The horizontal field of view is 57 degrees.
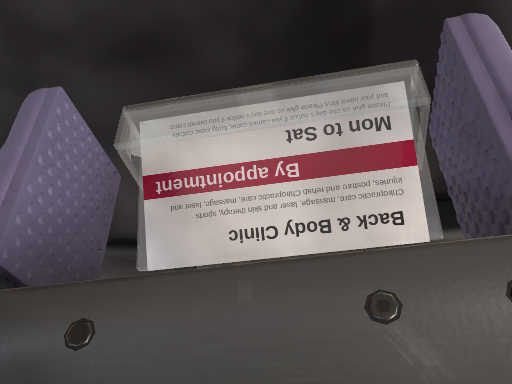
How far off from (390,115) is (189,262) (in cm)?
7.9

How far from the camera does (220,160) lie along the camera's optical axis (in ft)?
0.510

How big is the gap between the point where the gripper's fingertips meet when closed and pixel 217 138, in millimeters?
31

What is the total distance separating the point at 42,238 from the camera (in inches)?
4.11

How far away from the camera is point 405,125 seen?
147mm

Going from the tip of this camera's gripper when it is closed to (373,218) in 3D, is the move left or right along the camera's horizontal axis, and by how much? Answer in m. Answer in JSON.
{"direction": "right", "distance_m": 0.036}

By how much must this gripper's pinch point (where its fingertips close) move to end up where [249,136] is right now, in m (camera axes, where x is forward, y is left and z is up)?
(0.026, 0.002, -0.004)

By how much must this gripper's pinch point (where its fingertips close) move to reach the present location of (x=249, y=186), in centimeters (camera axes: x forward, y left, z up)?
(2.3, 0.2, -2.1)

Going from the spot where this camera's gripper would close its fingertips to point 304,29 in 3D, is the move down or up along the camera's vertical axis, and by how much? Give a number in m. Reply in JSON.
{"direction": "up", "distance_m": 0.025}

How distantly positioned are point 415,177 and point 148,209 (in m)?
0.086

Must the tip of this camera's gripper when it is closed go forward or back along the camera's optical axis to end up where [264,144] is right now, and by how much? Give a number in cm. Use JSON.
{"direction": "forward", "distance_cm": 2.4}

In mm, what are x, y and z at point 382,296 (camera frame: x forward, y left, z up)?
(62, -17, -14)

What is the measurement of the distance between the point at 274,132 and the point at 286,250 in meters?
0.039

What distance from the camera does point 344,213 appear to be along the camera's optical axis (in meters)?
0.146

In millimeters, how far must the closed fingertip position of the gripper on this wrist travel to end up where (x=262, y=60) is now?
25

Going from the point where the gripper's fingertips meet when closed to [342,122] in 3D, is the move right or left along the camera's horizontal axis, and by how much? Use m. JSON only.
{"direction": "right", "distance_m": 0.028}

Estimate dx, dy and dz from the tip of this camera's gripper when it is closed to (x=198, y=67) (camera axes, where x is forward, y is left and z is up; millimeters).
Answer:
(19, 18, 17)

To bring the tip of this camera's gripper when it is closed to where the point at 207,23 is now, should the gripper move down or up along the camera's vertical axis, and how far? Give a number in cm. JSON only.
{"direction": "up", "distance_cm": 2.6}

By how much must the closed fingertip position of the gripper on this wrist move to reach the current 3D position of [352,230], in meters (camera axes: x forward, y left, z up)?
(0.015, -0.030, -0.034)

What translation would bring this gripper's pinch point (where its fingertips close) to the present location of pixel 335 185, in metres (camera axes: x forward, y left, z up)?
(0.018, -0.025, -0.021)
